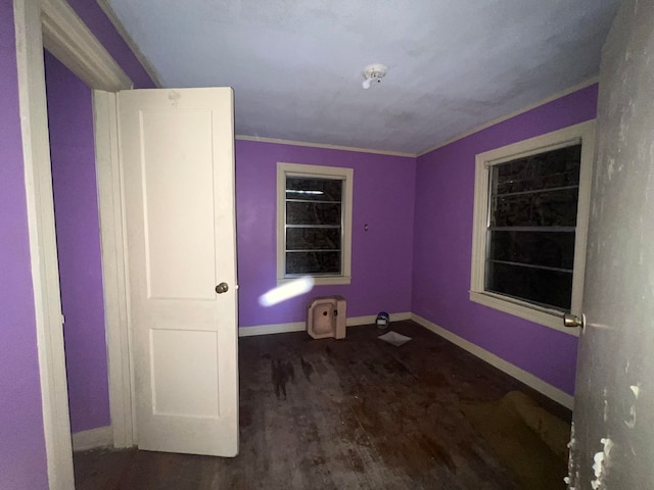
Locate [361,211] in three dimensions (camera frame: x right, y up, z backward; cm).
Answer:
(50, 48, -375)

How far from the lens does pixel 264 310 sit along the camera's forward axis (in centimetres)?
346

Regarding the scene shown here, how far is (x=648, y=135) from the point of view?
53cm

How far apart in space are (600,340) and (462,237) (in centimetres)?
252

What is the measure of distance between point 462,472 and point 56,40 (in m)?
2.89

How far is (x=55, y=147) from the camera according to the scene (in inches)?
55.9

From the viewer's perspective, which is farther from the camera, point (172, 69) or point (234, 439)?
point (172, 69)

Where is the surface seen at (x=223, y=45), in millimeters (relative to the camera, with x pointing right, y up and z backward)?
(-635, 1224, -1588)

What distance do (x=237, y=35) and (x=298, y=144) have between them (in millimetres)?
1954

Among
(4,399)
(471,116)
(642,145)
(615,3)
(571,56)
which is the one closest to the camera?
(642,145)

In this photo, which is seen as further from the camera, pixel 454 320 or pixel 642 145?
pixel 454 320

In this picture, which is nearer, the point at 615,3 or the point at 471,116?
the point at 615,3

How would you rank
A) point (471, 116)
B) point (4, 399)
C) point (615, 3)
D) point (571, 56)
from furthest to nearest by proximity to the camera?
point (471, 116), point (571, 56), point (615, 3), point (4, 399)

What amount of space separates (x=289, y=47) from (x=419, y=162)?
2785 millimetres

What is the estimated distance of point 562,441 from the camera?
1669 millimetres

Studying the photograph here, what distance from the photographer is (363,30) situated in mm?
1435

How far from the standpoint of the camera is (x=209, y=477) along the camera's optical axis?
1.45 metres

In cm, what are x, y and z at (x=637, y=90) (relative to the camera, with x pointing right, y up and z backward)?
(72, 36, -60)

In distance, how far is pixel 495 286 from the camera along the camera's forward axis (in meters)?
2.86

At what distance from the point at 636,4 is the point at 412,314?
150 inches

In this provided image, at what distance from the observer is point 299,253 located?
12.1ft

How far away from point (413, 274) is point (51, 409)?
3.88 metres

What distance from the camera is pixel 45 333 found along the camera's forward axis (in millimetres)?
891
